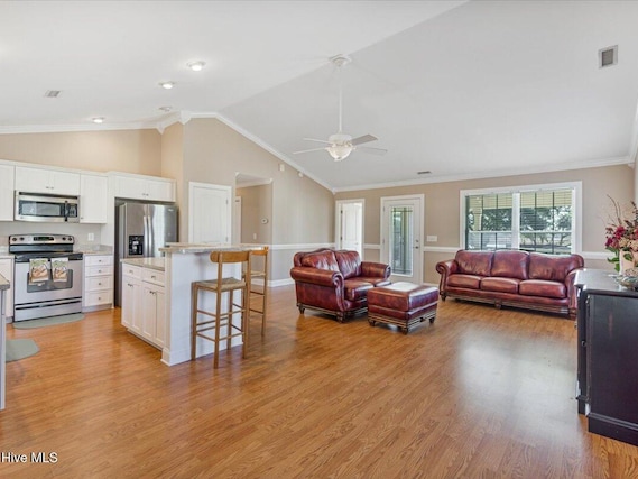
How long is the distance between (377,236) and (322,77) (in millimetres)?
4670

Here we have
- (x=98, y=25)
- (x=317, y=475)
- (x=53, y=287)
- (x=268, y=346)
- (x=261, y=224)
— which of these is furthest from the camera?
(x=261, y=224)

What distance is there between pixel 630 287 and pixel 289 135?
580 cm

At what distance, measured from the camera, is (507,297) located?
5.61 m

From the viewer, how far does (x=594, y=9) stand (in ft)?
10.5

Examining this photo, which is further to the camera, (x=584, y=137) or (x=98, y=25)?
(x=584, y=137)

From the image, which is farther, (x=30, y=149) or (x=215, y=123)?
(x=215, y=123)

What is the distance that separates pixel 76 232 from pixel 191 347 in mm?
3500

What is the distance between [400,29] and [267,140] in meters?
4.08

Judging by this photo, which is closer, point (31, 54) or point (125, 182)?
point (31, 54)

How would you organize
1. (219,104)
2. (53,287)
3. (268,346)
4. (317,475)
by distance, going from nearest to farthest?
(317,475)
(268,346)
(53,287)
(219,104)

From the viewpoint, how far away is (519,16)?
133 inches

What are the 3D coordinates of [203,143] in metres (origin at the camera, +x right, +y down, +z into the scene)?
(-2.11, -1.76, 6.27)

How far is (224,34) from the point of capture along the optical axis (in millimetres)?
3268

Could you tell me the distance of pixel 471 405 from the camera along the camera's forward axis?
251 centimetres

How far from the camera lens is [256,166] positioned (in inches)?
287

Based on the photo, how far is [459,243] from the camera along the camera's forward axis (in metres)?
7.47

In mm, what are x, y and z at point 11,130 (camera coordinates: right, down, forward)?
(-4337, -1535, 4805)

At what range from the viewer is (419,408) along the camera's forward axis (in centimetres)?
245

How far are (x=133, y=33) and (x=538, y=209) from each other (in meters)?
7.00

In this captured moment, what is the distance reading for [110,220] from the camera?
210 inches

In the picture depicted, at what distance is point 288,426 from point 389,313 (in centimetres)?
245

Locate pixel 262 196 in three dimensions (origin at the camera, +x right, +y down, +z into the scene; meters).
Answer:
(-1.30, -0.98, 7.93)
